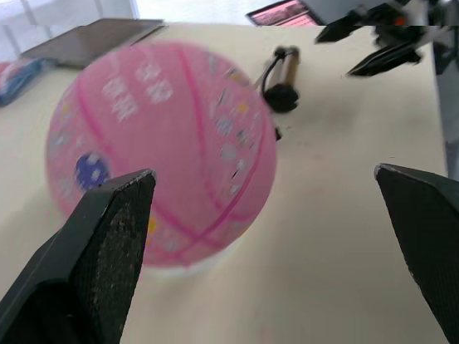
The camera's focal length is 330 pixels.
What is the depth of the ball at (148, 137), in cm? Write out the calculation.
Physical size ≈ 14.9 cm
Edges: (69, 88), (261, 208)
Size in pixels = √((261 − 69)² + (208 − 88)²) = 226 px
Depth = focal length × physical size / size in pixels = 330 × 14.9 / 226 = 21.8 cm
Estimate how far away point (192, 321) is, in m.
0.233
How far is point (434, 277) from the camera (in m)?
0.074
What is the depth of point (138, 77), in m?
0.206
